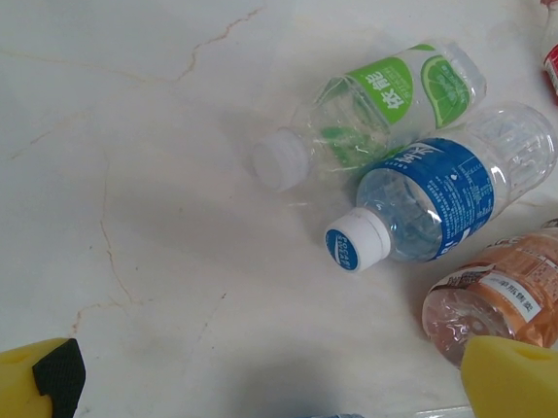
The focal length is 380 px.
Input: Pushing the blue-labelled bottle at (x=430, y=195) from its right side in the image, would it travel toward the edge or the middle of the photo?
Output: the middle
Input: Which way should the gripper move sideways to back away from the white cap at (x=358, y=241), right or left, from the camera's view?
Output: left
